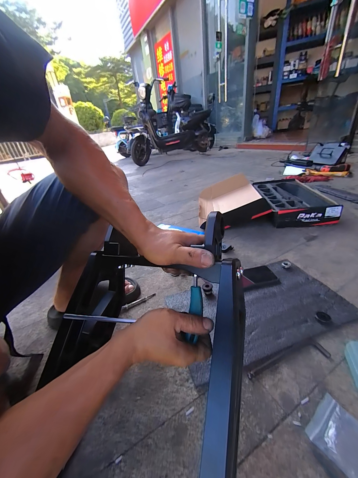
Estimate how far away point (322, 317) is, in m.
0.458
